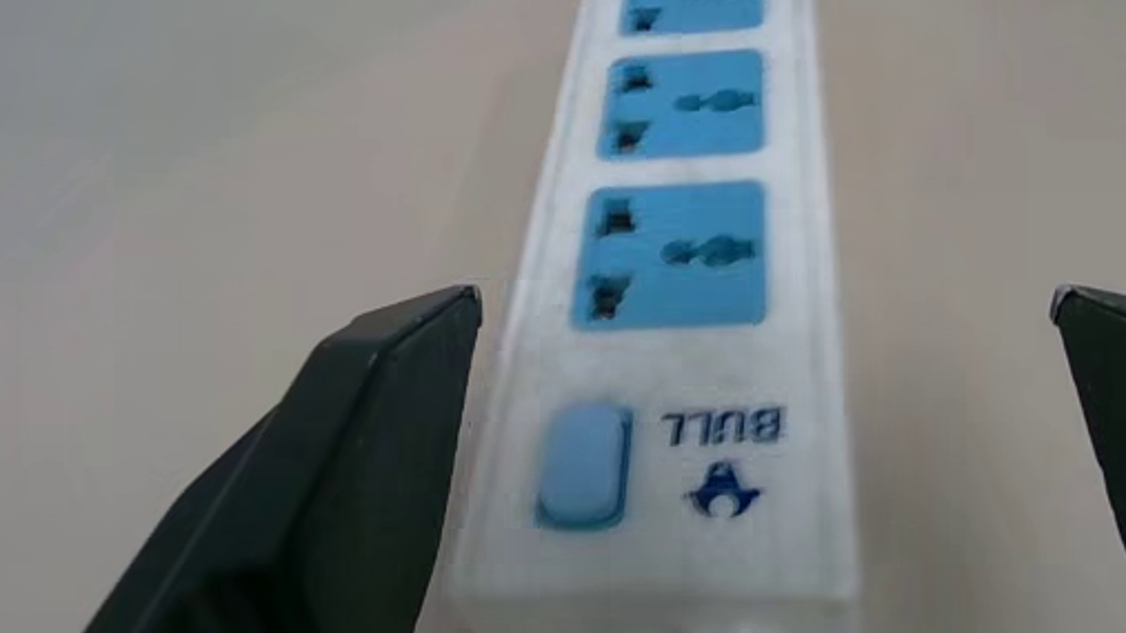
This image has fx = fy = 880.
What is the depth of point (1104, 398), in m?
0.10
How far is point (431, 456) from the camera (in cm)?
8.7
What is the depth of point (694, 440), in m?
0.12
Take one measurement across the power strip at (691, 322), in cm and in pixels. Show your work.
Physical span ~ 5.0 cm
Endpoints: (502, 337), (839, 312)
Apparent span = sqrt((839 - 502)**2 + (337 - 312)**2) = 338 px
